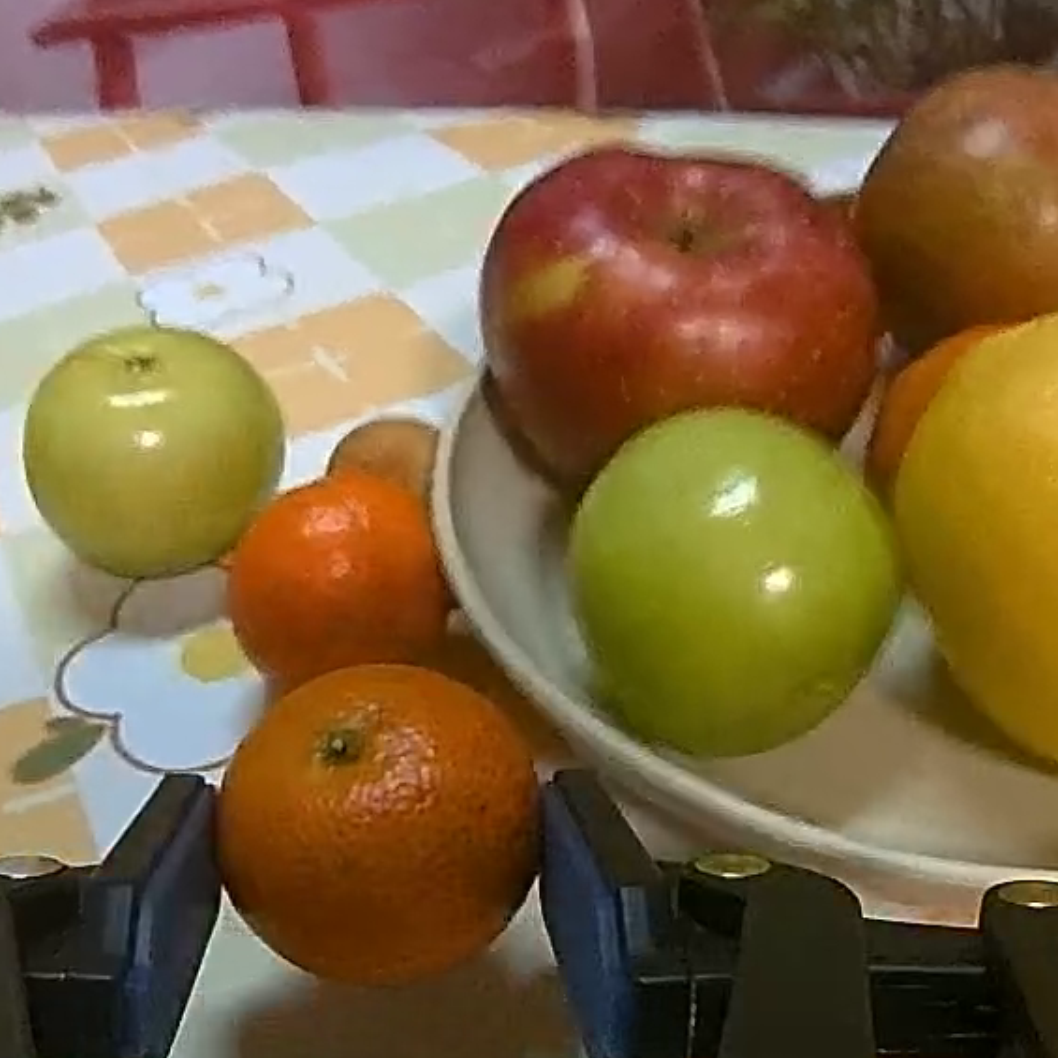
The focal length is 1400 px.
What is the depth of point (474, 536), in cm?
23.0
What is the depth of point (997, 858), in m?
0.18
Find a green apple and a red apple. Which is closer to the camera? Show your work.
Green apple: at (729, 558), depth ≈ 18.6 cm
Red apple: at (646, 289), depth ≈ 22.2 cm
Compare the depths: 18.6 < 22.2
Closer: green apple
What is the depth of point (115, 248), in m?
0.43
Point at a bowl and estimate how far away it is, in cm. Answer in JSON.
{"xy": [907, 794], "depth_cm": 19.3}
